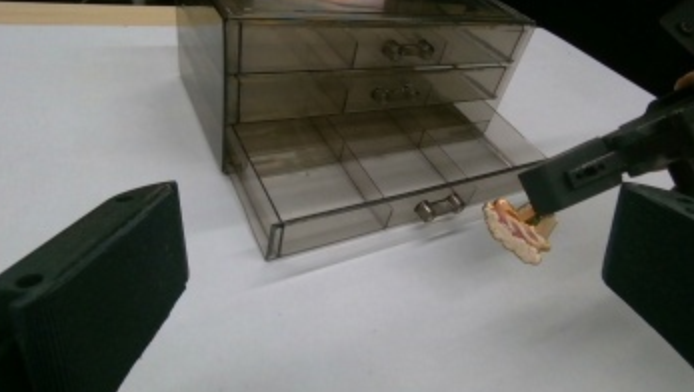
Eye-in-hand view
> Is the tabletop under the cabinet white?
Yes, it is white.
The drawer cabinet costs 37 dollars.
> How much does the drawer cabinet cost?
The drawer cabinet costs 37 dollars.
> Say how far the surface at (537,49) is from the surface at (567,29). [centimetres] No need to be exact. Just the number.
55
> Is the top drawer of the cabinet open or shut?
It is shut.
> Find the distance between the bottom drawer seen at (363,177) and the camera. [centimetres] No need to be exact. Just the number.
31
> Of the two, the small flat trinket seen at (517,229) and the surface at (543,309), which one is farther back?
surface at (543,309)
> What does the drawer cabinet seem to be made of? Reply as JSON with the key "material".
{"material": "clear tinted plastic"}
